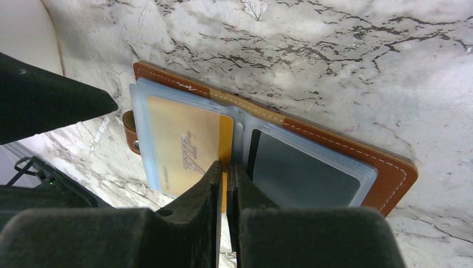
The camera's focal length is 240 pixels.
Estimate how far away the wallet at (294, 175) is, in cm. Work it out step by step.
Real span ≈ 17.3 cm
Endpoints: (123, 116), (391, 209)
Apparent span = √((391 − 123)² + (209 − 116)²) = 284 px
Depth = focal length × real span ÷ apparent span = 240 × 17.3 ÷ 284 = 14.6 cm
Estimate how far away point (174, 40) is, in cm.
13.1
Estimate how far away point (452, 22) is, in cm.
7.1
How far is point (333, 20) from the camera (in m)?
0.087
